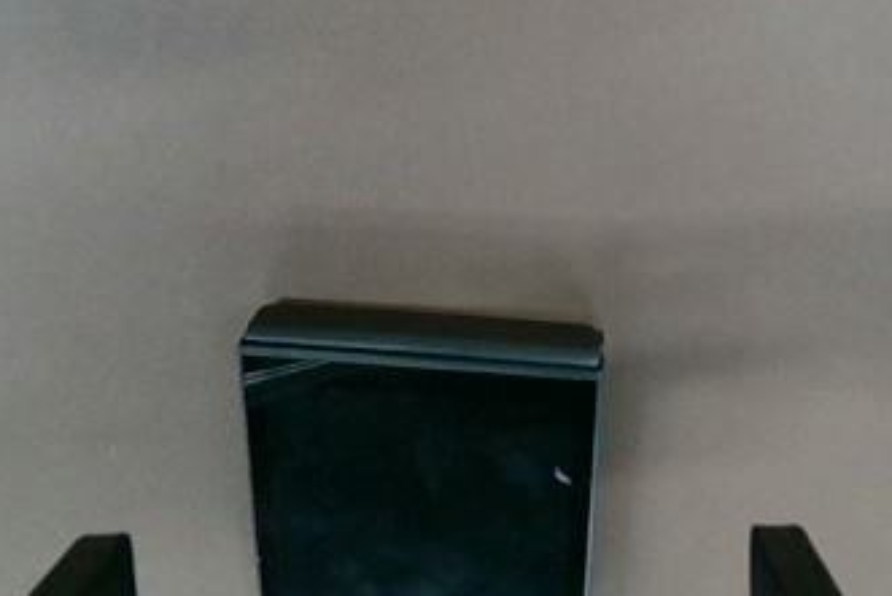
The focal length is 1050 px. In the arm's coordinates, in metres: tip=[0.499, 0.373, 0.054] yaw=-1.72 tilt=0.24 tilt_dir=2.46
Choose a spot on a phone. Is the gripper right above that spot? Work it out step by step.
Phone: at (419, 440)
Spot straight below the gripper: (479, 415)
Gap right in the picture ≈ -0.012 m
Gap up in the picture ≈ -0.006 m
Picture right, in the arm's axes = (cos(yaw), sin(yaw)) = (cos(-1.72), sin(-1.72)) = (-0.149, -0.989)
Picture up, in the arm's axes = (-sin(yaw), cos(yaw)) = (0.989, -0.149)
Move = gap right · picture right + gap up · picture up = -0.012 · (-0.149, -0.989) + (-0.006) · (0.989, -0.149) = (-0.004, 0.013) m
Target = tip + move = (0.499, 0.373) + (-0.004, 0.013) = (0.495, 0.386) m
Length of the move = √((-0.004)² + 0.013²) = 0.014 m
Lined up (within 0.02 m)? 0.014 < 0.02, so yes
